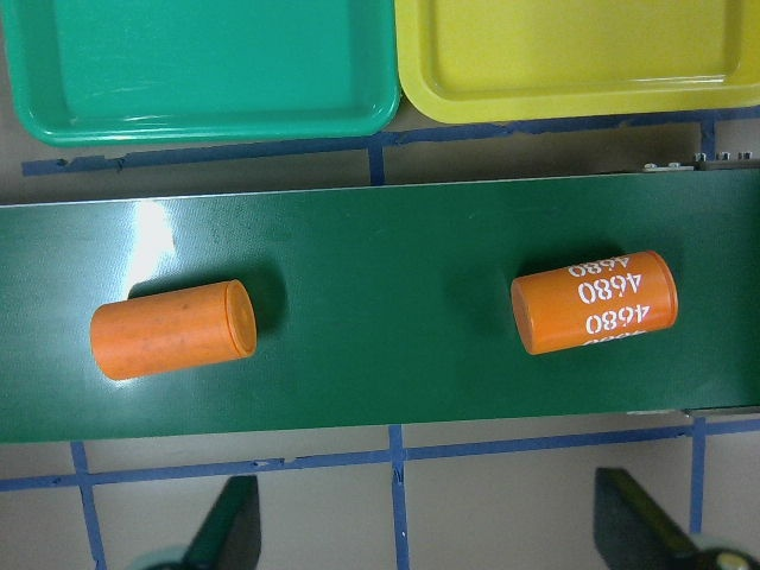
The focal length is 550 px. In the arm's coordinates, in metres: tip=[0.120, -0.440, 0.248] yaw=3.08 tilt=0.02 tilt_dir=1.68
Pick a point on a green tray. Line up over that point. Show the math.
Green tray: pixel (107, 71)
Where the gripper would land: (401, 345)
Offset right in the image ~ -0.198 m
Offset up in the image ~ 0.181 m
Image right, in the arm's axes = (cos(yaw), sin(yaw)) = (cos(3.08), sin(3.08)) = (-0.998, 0.062)
Image up, in the arm's axes = (-sin(yaw), cos(yaw)) = (-0.062, -0.998)
Move = offset right * image right + offset up * image up = -0.198 * (-0.998, 0.062) + 0.181 * (-0.062, -0.998) = (0.186, -0.193) m
New position = tip + move = (0.120, -0.440) + (0.186, -0.193) = (0.306, -0.633) m
Length of the move = sqrt(0.186**2 + (-0.193)**2) = 0.268 m
Lined up before the move (within 0.02 m)? 0.268 >= 0.02, so no
